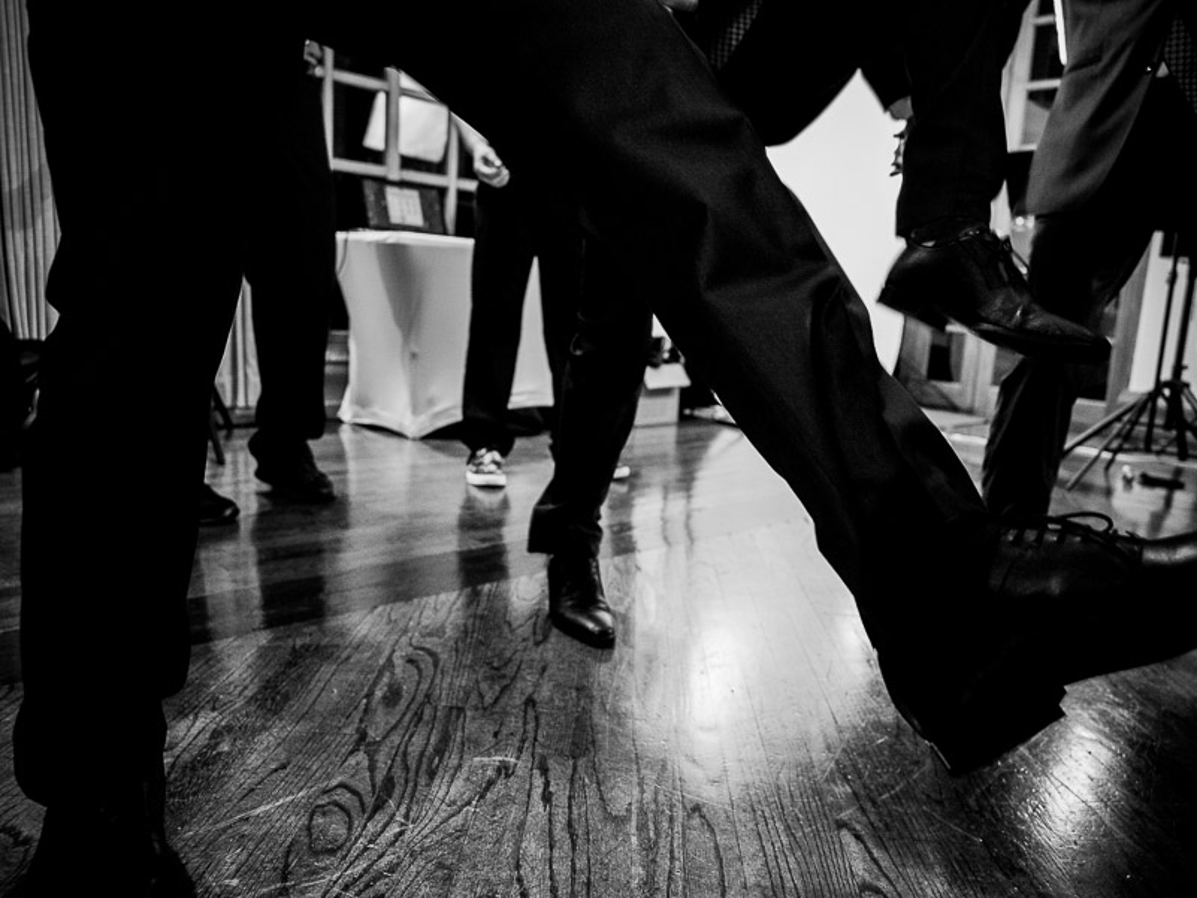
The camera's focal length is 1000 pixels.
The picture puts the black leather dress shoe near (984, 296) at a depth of 47.0 inches.
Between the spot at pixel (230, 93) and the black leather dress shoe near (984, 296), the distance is 32.7 inches.
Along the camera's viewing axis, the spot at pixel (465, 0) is 29.3 inches out.
